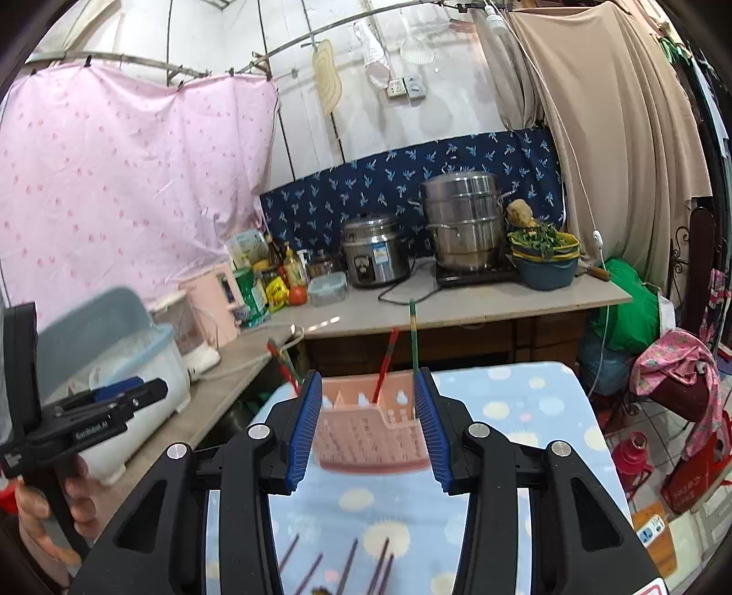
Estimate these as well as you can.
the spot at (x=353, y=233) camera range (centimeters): 103
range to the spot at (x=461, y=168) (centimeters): 106
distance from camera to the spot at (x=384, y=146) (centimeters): 119
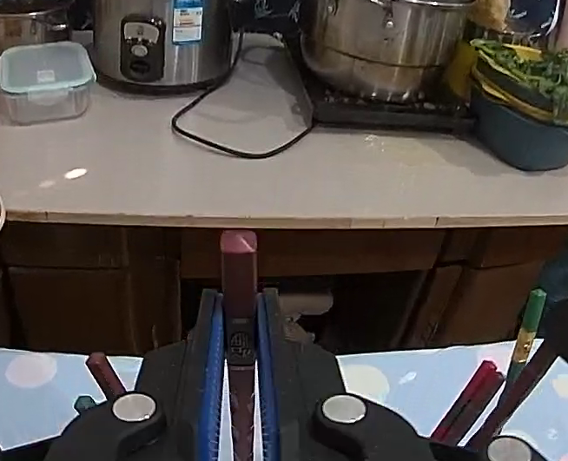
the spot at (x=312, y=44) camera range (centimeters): 81
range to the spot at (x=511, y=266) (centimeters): 93
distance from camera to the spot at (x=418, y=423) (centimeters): 45
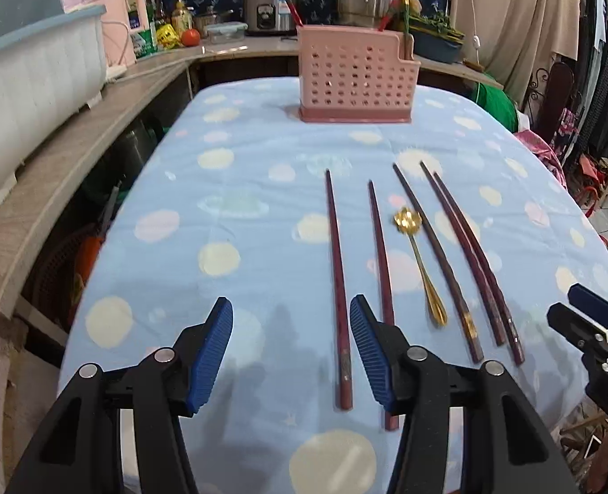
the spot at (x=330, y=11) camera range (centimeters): 96
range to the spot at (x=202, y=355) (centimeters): 8
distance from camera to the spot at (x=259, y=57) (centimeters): 69
